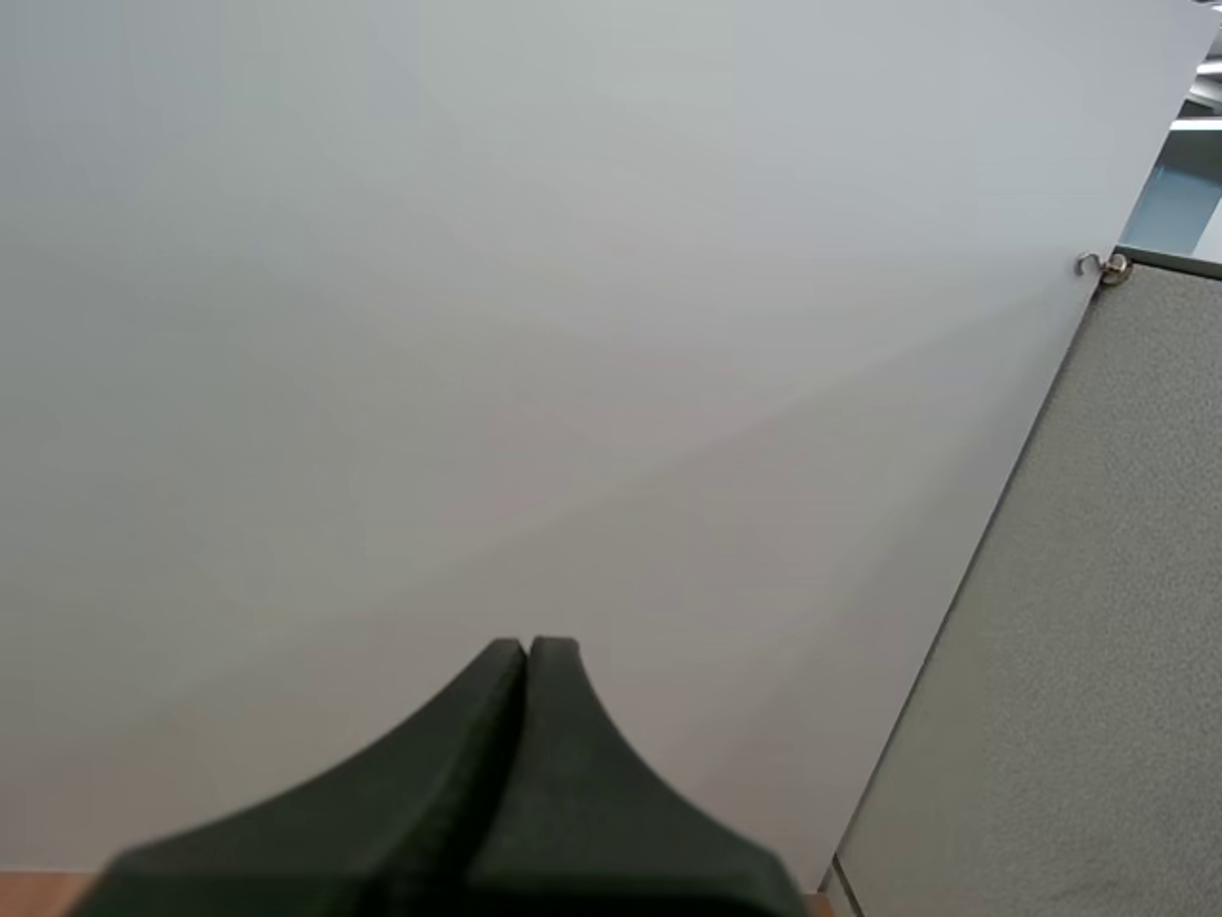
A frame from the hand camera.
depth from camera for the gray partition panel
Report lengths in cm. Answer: 49.7
